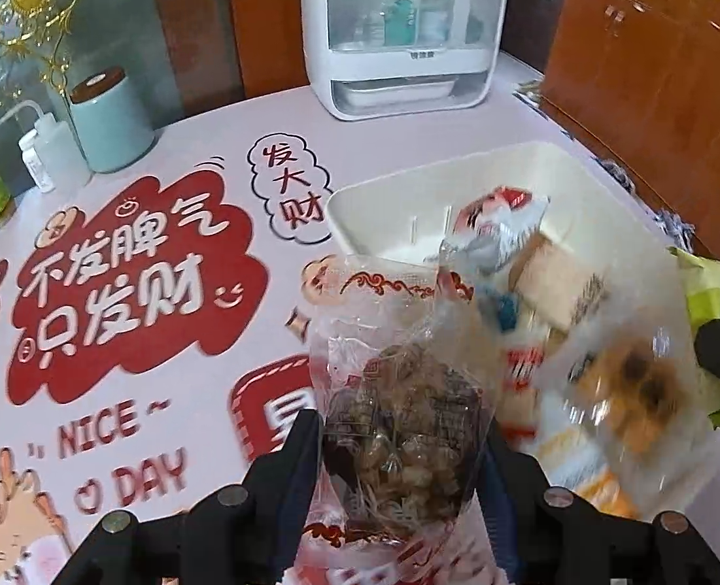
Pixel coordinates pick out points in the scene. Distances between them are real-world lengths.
1. The point at (146, 264) to the point at (287, 224), how far? Tell me briefly.
6.1 inches or so.
2. Can you tell me whether the point at (355, 117) or the point at (297, 240) is closer to the camera? Answer in a sentence.
The closer one is the point at (297, 240).
3. Which is farther out, the point at (667, 104) or the point at (287, 224)? Tell me briefly.
The point at (667, 104), by depth.
4. depth of the point at (146, 264)
Answer in a sentence.
The depth is 14.9 inches.
5. what is distance between the point at (355, 117) and the point at (667, 104)
Tell me briefly.
61.5 inches
6. How far does the camera sit from the point at (287, 17)? Answer in a sentence.
It's about 20.1 inches away.
7. What's the range from the camera to the point at (541, 244)? Tell me briefly.
About 11.6 inches.
